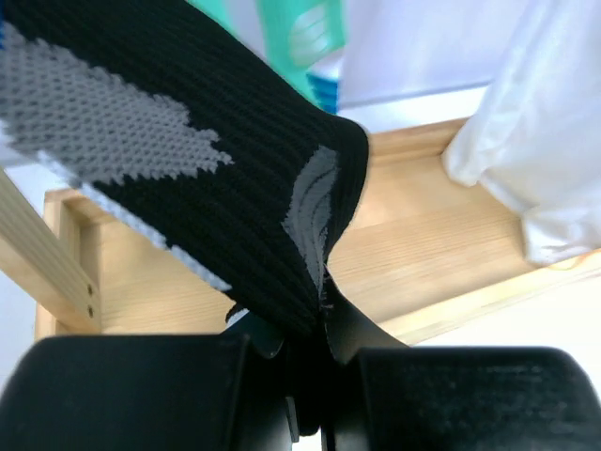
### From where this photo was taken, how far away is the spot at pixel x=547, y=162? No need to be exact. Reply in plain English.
The camera is 39 cm from the spot at pixel x=547, y=162.

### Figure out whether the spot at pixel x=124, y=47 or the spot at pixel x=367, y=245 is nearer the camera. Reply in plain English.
The closer one is the spot at pixel x=124, y=47.

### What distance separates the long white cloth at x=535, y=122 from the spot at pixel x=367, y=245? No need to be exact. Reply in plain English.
About 22 cm, straight-line.

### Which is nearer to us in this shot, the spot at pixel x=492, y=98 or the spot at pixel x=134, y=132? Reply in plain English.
The spot at pixel x=134, y=132 is nearer.

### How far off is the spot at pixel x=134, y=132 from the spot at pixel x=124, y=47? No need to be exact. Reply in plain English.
My estimate is 2 cm.

